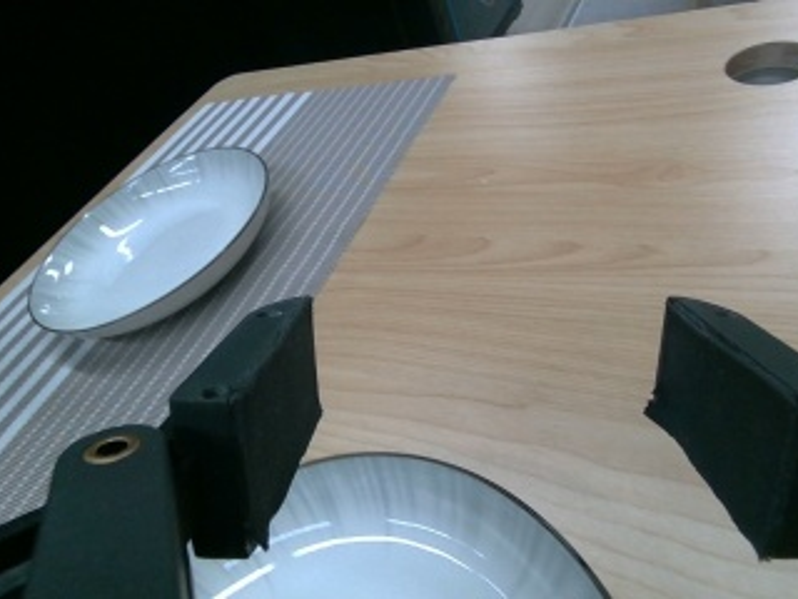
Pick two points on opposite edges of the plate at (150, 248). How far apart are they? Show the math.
Real span ≈ 17.4 cm
Edge pixels: (41, 326), (264, 166)
Apparent span = sqrt((264 - 41)^2 + (326 - 166)^2) = 274 px
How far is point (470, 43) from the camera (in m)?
0.47
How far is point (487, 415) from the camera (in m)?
0.23
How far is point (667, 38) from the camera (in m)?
0.38
